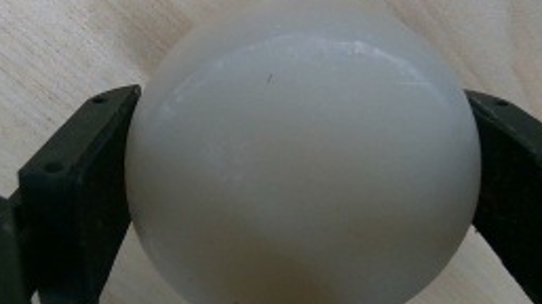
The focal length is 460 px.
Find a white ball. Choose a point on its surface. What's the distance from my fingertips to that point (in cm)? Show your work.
Where the fingertips would meet: pixel (290, 123), depth ~ 11.2 cm
White ball: pixel (302, 161), depth ~ 7.6 cm
Forward = object depth - fingertip depth = 7.6 - 11.2 = -3.6 cm
Right of the fingertips ~ -0.1 cm
Down from the fingertips ~ 0.4 cm
Straight-line distance = sqrt(forward**2 + right**2 + down**2) = sqrt((-3.6)**2 + (-0.1)**2 + 0.4**2) = 3.6 cm
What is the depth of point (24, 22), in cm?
11.7
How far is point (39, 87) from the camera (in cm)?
12.2
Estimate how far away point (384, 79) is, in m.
0.073
